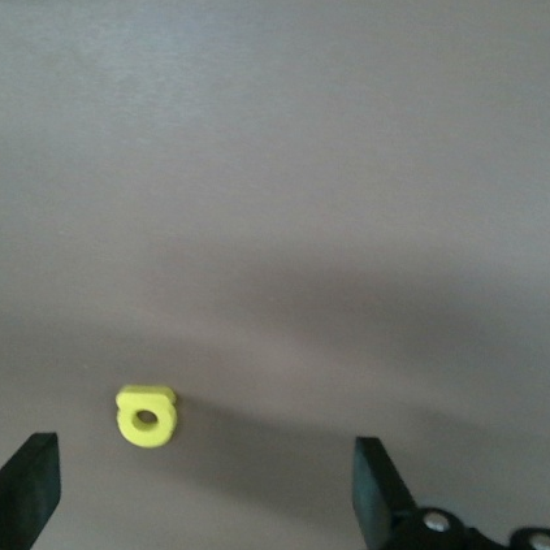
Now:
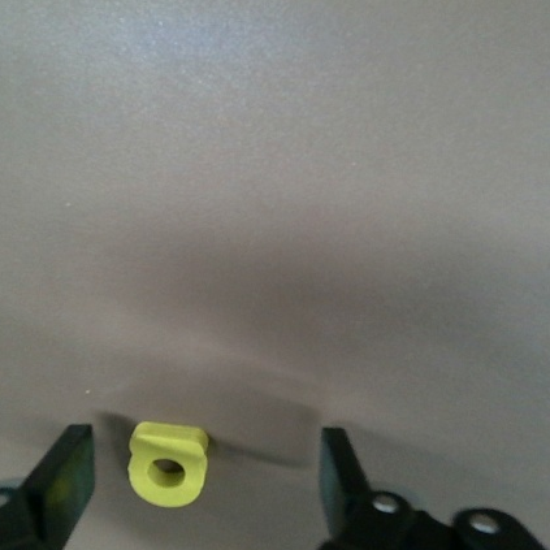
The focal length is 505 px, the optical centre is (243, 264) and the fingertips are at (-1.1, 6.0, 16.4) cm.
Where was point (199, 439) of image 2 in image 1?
[168, 395]
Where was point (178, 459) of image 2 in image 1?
[154, 410]
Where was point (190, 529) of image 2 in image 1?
[168, 464]
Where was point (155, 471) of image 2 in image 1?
[137, 420]
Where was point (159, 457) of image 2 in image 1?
[140, 409]
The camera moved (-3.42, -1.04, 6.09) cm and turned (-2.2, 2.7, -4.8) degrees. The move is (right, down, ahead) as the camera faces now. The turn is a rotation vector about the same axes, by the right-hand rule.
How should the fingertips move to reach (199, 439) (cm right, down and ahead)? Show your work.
Same point in image 1: (168, 395)
Lens distortion: small
With the camera's turn undone = (168, 395) rotated by (2.2, -2.7, 4.8) degrees = (134, 368)
Disparity in y = 368 - 439 = -71 px
Pixels from centre = 368 - 264 = 104 px
Depth = (focal length · move down - pixels from centre · move ahead) / disparity = (505 · (-1.04) - 104 · 6.09) / (-71) = (-525.2 - 633.36) / (-71) = -1158.56 / (-71) = 16.3 cm
Right of the camera = (x - centre x) · depth / focal length = (199 - 243) · 16.3 / 505 = -1.4 cm
Down from the camera = (y - centre y) · depth / focal length = (439 - 264) · 16.3 / 505 = 5.6 cm
From the fingertips = (right, down, depth) - fingertips = (-1.4, 5.6, 16.3) - (-1.1, 6.0, 16.4) = (-0.3, -0.4, -0.1) cm
Between the fingers? yes
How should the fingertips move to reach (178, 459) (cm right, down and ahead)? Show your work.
Same point in image 1: (154, 410)
Lens distortion: small
With the camera's turn undone = (154, 410) rotated by (2.2, -2.7, 4.8) degrees = (119, 382)
Disparity in y = 382 - 459 = -77 px
Pixels from centre = 382 - 264 = 118 px
Depth = (focal length · move down - pixels from centre · move ahead) / disparity = (505 · (-1.04) - 118 · 6.09) / (-77) = (-525.2 - 718.62) / (-77) = -1243.82 / (-77) = 16.2 cm
Right of the camera = (x - centre x) · depth / focal length = (178 - 243) · 16.2 / 505 = -2.1 cm
Down from the camera = (y - centre y) · depth / focal length = (459 - 264) · 16.2 / 505 = 6.3 cm
From the fingertips = (right, down, depth) - fingertips = (-2.1, 6.3, 16.2) - (-1.1, 6.0, 16.4) = (-1.0, 0.3, -0.2) cm
Between the fingers? yes
